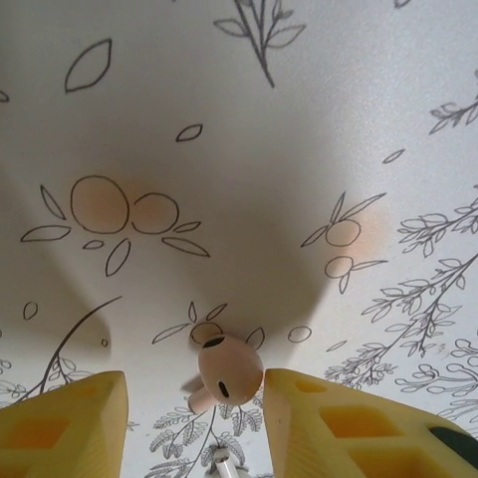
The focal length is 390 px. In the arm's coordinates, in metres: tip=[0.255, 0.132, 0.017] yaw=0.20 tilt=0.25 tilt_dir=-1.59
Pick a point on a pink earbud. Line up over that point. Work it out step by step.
Pink earbud: pixel (231, 367)
Going straight down, the gripper lands at: (196, 377)
Error right in the image ≈ 0.008 m
Error up in the image ≈ 0.006 m
Image right, in the arm's axes = (cos(yaw), sin(yaw)) = (cos(0.20), sin(0.20)) = (0.980, 0.199)
Image up, in the arm's axes = (-sin(yaw), cos(yaw)) = (-0.199, 0.980)
Move = error right × image right + error up × image up = 0.008 × (0.980, 0.199) + 0.006 × (-0.199, 0.980) = (0.007, 0.007) m
New position = tip + move = (0.255, 0.132) + (0.007, 0.007) = (0.262, 0.139) m
Length of the move = √(0.007² + 0.007²) = 0.010 m
Lined up to begin with (within 0.02 m)? 0.010 < 0.02, so yes
